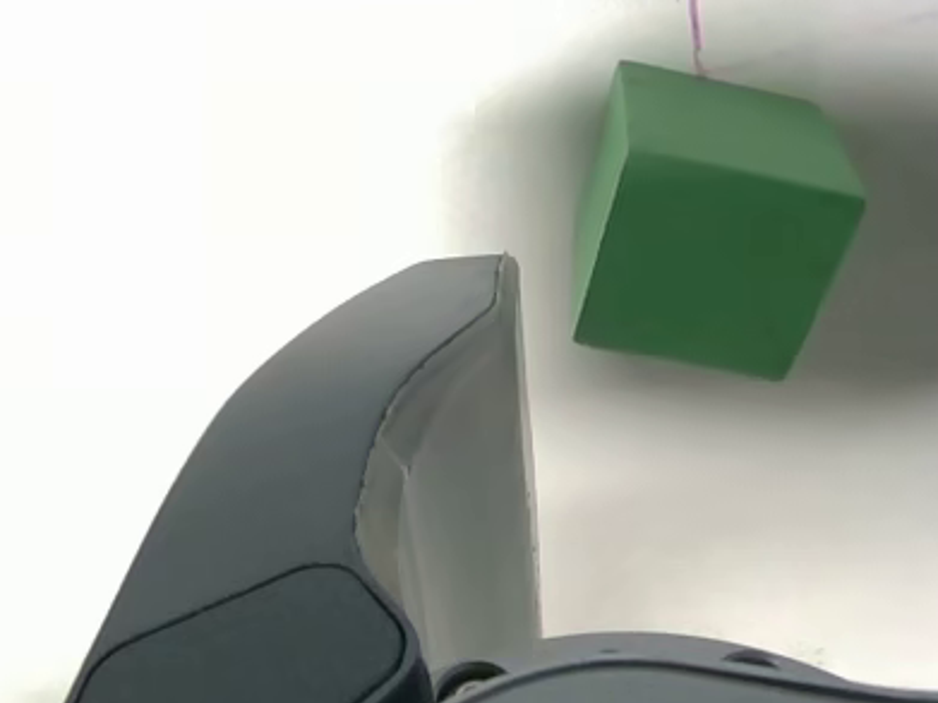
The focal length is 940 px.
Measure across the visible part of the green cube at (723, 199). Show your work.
Real size ≈ 5.3 cm
Opposite edges: (686, 363), (749, 90)
Apparent size = sqrt((749 - 686)^2 + (363 - 90)^2) = 280 px
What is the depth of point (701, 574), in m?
0.262
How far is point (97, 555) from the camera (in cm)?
27.2
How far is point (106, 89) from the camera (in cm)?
18.7
